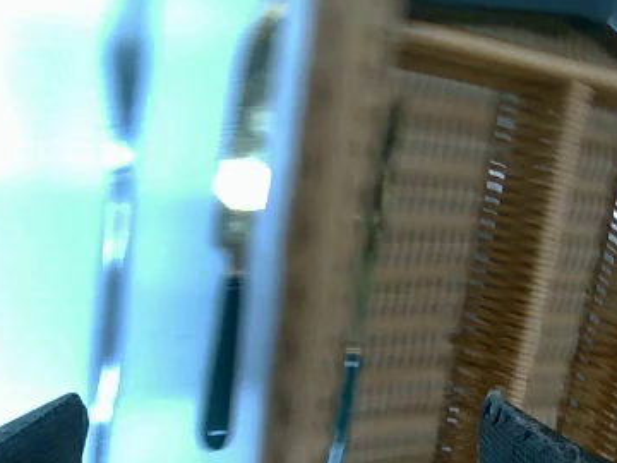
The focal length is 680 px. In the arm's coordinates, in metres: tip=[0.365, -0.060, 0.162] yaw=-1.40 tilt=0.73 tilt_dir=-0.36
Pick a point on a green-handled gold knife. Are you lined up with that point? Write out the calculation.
Green-handled gold knife: at (242, 180)
Going straight down, the gripper lands at: (146, 282)
Offset right in the picture ≈ 0.041 m
Offset up in the picture ≈ 0.041 m
Picture right, in the arm's axes = (cos(yaw), sin(yaw)) = (cos(-1.40), sin(-1.40)) = (0.170, -0.985)
Picture up, in the arm's axes = (-sin(yaw), cos(yaw)) = (0.985, 0.170)
Move = offset right × picture right + offset up × picture up = 0.041 × (0.170, -0.985) + 0.041 × (0.985, 0.170) = (0.047, -0.033) m
Goal = tip + move = (0.365, -0.060) + (0.047, -0.033) = (0.412, -0.093) m
Length of the move = √(0.047² + (-0.033)²) = 0.057 m
Lined up (within 0.02 m)? 0.057 ≥ 0.02, so no
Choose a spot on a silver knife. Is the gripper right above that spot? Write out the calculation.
Silver knife: at (131, 33)
Going straight down, the gripper lands at: (146, 282)
Offset right in the picture ≈ -0.002 m
Offset up in the picture ≈ 0.097 m
Picture right, in the arm's axes = (cos(yaw), sin(yaw)) = (cos(-1.40), sin(-1.40)) = (0.170, -0.985)
Picture up, in the arm's axes = (-sin(yaw), cos(yaw)) = (0.985, 0.170)
Move = offset right × picture right + offset up × picture up = -0.002 × (0.170, -0.985) + 0.097 × (0.985, 0.170) = (0.095, 0.018) m
Goal = tip + move = (0.365, -0.060) + (0.095, 0.018) = (0.460, -0.042) m
Length of the move = √(0.095² + 0.018²) = 0.097 m
Lined up (within 0.02 m)? 0.097 ≥ 0.02, so no
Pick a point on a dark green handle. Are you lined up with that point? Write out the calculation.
Dark green handle: at (223, 378)
Going straight down, the gripper lands at: (146, 282)
Offset right in the picture ≈ 0.031 m
Offset up in the picture ≈ -0.047 m
Picture right, in the arm's axes = (cos(yaw), sin(yaw)) = (cos(-1.40), sin(-1.40)) = (0.170, -0.985)
Picture up, in the arm's axes = (-sin(yaw), cos(yaw)) = (0.985, 0.170)
Move = offset right × picture right + offset up × picture up = 0.031 × (0.170, -0.985) + (-0.047) × (0.985, 0.170) = (-0.041, -0.039) m
Goal = tip + move = (0.365, -0.060) + (-0.041, -0.039) = (0.324, -0.099) m
Length of the move = √((-0.041)² + (-0.039)²) = 0.057 m
Lined up (within 0.02 m)? 0.057 ≥ 0.02, so no
